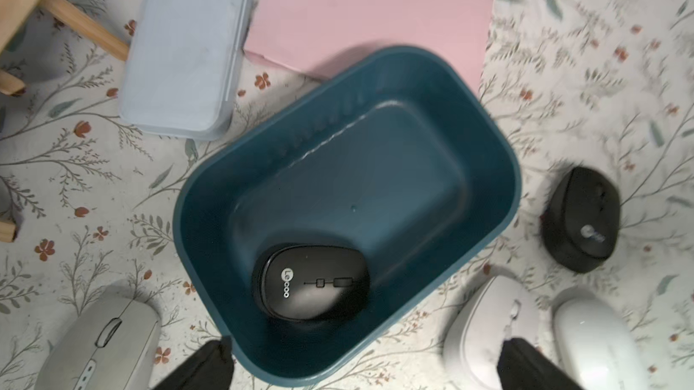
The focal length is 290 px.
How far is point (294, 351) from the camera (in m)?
0.217
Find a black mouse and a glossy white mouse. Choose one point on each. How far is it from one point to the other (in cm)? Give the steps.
Black mouse: pixel (581, 217), depth ≈ 25.2 cm
Glossy white mouse: pixel (597, 349), depth ≈ 23.3 cm
Offset across the image ≈ 10.0 cm
Depth offset = 25.2 - 23.3 = 1.9 cm
Straight-line distance = √(offset across the image² + depth offset²) = √(10.0² + 1.9²) = 10.2 cm
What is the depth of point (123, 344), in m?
0.214
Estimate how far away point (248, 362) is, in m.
0.180
